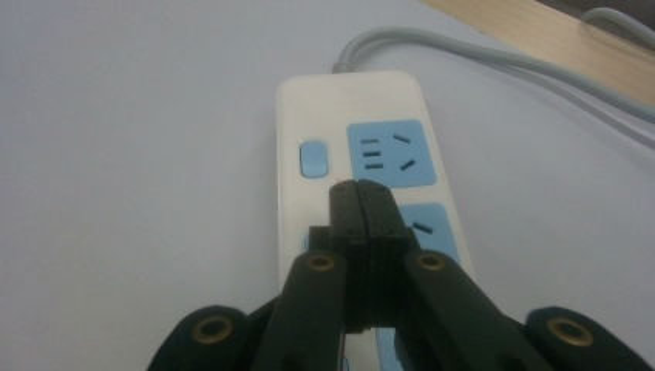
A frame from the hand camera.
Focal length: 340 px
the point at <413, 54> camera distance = 21.9cm
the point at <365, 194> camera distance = 9.4cm
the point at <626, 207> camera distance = 16.8cm
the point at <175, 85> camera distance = 20.3cm
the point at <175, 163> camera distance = 17.7cm
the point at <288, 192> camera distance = 13.8cm
